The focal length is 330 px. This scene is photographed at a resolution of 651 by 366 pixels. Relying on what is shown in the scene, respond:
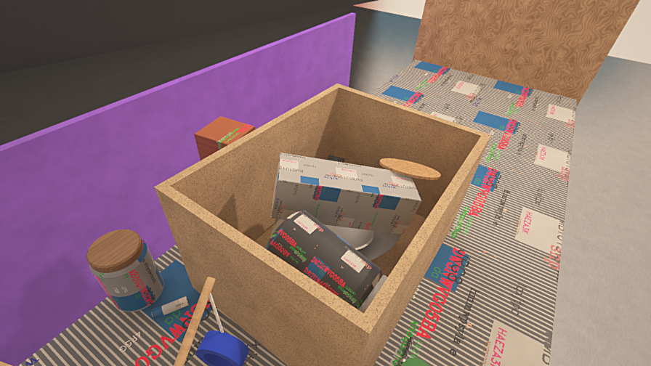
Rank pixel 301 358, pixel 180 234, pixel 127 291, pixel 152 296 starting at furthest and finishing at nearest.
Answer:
pixel 152 296 > pixel 127 291 > pixel 180 234 > pixel 301 358

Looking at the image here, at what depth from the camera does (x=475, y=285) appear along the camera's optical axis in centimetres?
57.0

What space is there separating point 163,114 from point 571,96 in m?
1.35

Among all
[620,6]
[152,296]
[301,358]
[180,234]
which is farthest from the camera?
[620,6]

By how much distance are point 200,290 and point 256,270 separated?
228 millimetres

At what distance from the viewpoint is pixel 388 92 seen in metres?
1.15

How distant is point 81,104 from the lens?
2212 millimetres

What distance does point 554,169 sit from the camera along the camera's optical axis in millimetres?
843

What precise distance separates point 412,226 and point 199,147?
1.406 ft

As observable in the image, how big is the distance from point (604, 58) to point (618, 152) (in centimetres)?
137.1

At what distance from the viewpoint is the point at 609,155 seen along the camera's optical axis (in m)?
2.04

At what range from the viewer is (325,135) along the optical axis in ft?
2.21

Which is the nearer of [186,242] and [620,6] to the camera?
[186,242]

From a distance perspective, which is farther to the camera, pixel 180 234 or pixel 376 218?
pixel 376 218

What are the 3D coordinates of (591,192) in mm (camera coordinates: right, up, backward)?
(1412, -52, -1748)

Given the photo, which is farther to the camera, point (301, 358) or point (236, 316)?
point (236, 316)

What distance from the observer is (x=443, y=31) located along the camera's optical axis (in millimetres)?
1294

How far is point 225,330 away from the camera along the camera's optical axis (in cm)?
49.1

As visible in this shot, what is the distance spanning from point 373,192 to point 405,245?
22.3 cm

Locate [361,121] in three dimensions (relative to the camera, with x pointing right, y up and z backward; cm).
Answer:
(7.1, 12.2, -65.2)

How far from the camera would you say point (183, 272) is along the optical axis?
562mm

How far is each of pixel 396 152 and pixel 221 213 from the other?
13.58 inches

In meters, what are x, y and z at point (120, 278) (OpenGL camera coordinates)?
(-0.278, -0.130, -0.447)
